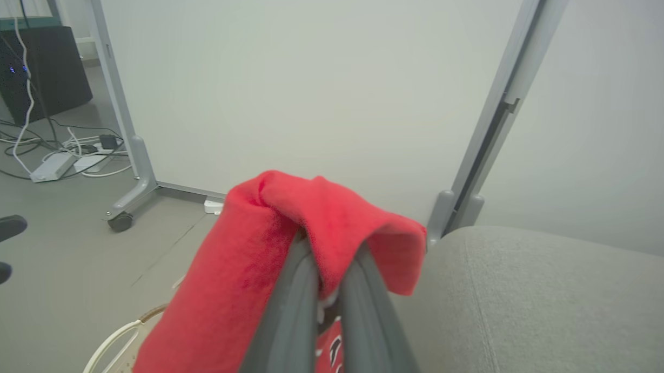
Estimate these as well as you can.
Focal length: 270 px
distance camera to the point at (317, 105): 65.3 centimetres
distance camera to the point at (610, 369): 22.5 centimetres
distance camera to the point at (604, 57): 48.3 centimetres
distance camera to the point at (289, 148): 73.1 centimetres
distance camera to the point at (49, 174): 94.4 centimetres
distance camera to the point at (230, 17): 58.1 centimetres
